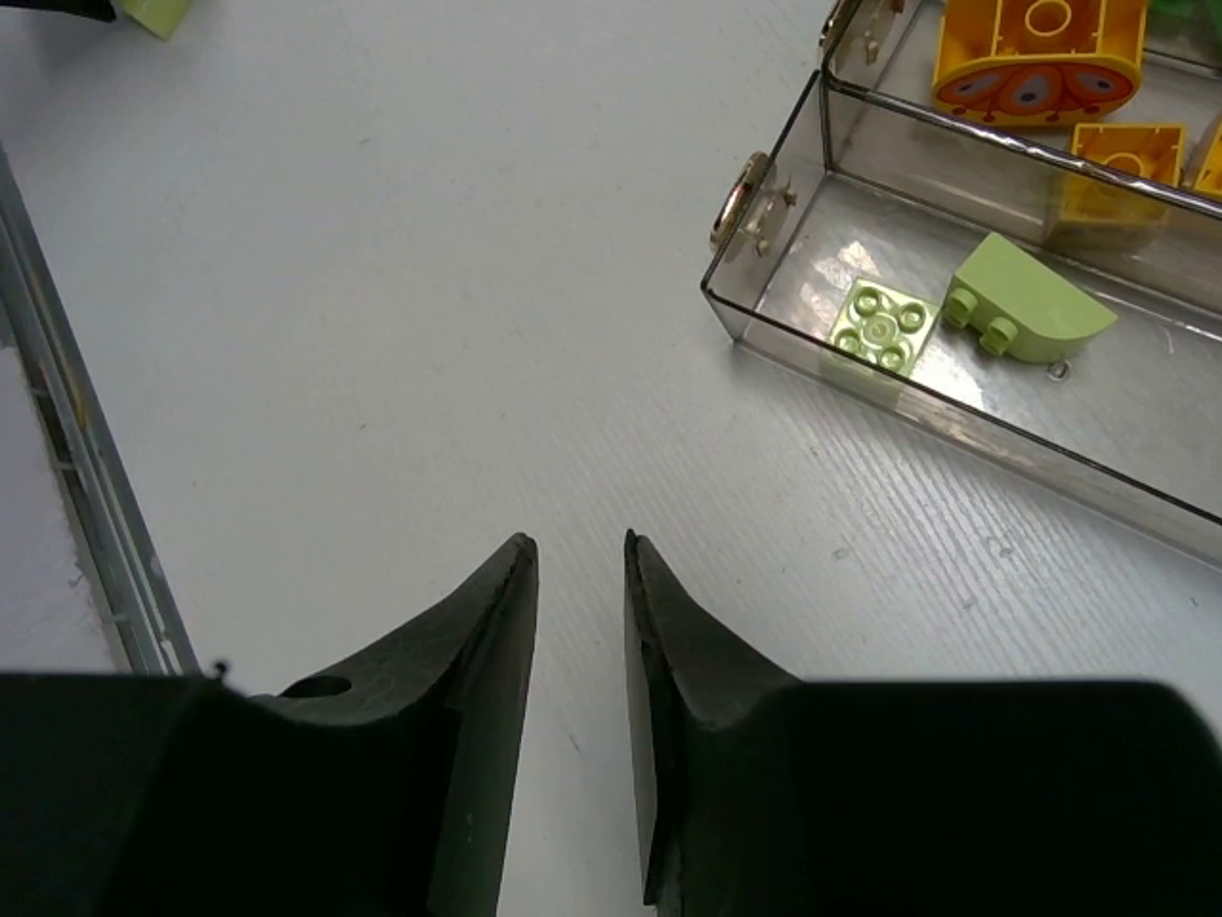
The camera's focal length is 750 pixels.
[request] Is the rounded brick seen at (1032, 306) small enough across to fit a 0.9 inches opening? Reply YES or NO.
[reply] NO
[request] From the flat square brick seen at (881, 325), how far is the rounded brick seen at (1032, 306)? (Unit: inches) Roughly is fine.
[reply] 2 inches
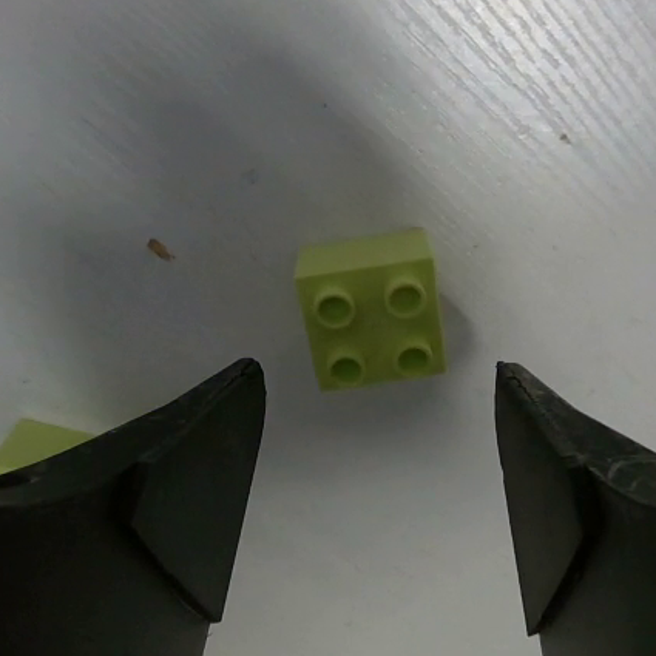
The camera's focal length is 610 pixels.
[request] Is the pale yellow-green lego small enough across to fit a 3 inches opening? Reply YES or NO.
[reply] YES
